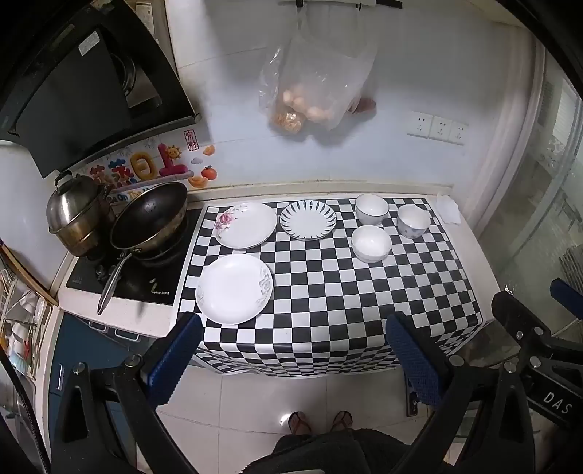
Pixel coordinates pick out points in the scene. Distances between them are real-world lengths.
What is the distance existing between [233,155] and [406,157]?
609 mm

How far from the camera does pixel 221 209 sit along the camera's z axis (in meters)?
0.786

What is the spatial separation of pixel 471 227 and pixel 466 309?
1.474 feet

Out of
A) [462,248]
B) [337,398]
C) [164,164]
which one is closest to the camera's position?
[462,248]

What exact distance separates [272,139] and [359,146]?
0.948ft

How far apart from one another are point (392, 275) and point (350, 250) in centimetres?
14.1

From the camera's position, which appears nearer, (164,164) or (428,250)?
(428,250)

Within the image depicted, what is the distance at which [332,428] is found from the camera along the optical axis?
2.791 feet

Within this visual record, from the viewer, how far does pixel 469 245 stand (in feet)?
1.981

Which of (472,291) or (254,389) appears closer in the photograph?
(472,291)

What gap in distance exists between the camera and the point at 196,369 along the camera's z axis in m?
1.105

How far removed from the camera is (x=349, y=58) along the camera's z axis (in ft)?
1.262

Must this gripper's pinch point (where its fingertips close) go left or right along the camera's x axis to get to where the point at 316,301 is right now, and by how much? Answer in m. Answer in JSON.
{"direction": "right", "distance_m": 0.058}

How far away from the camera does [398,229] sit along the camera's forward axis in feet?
2.160

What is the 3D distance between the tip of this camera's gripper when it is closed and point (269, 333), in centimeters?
39.9

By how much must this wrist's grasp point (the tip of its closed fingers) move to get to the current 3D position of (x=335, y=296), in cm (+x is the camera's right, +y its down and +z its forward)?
(10.7, 8.8, 41.1)

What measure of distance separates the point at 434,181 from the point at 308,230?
1.871 ft

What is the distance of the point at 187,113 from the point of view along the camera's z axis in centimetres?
49.2

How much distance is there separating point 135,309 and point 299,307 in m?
0.492

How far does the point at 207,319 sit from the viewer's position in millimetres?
516

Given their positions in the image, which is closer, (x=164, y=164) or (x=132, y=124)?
(x=132, y=124)

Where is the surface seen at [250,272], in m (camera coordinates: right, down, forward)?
(-0.114, 0.069, 0.593)

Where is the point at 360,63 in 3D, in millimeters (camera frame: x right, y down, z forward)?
(164, -441, 384)

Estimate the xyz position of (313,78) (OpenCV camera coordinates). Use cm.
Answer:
(5.3, -43.0, 45.2)

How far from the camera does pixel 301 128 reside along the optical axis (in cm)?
62.9

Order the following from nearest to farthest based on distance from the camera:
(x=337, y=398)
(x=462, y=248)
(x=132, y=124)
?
(x=132, y=124) < (x=462, y=248) < (x=337, y=398)

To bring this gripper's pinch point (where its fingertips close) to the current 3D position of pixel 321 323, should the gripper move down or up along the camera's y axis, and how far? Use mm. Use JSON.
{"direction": "down", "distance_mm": 145}
